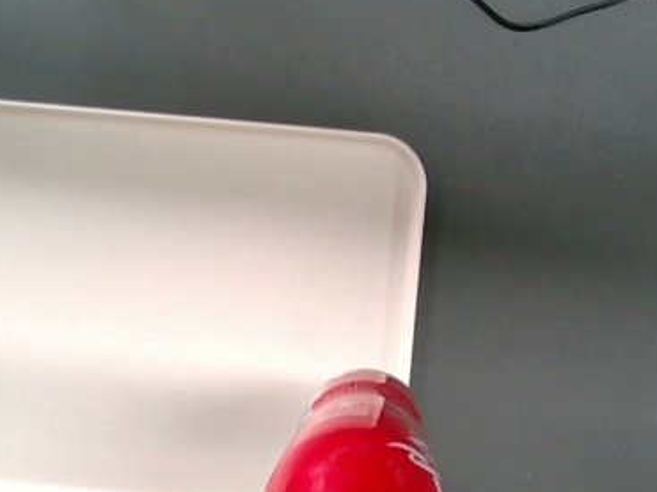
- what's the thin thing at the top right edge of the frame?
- A black cable
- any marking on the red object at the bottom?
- Yes, there's some white script-style lettering on its right side, only partly in view.
- please estimate depth for the tray at (123, 301)
- About 47.6 centimeters.
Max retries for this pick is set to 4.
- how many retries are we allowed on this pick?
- Up to 4 retries are allowed.
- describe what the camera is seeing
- A red bottle pokes in from the bottom edge over the corner of a cream tray on a dark grey surface, with a bit of black cable at the top right.
